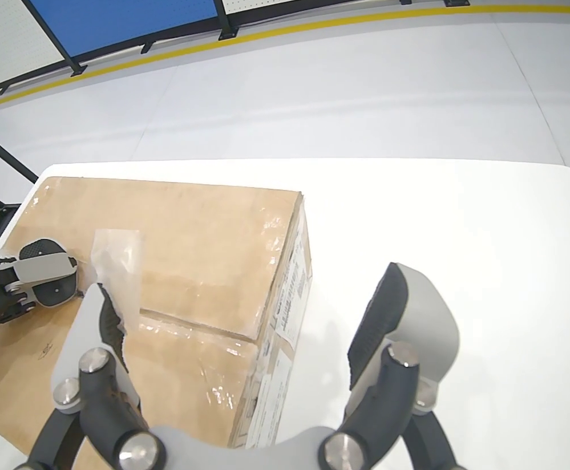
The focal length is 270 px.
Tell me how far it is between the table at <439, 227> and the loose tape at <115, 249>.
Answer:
372 mm
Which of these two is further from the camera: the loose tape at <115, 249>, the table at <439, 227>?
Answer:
the table
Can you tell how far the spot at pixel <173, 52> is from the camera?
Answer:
1929 mm
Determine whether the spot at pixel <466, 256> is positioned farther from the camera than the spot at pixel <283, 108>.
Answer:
no
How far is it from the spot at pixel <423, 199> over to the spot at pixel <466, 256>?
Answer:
93 mm
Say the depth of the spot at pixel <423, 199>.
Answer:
395 mm
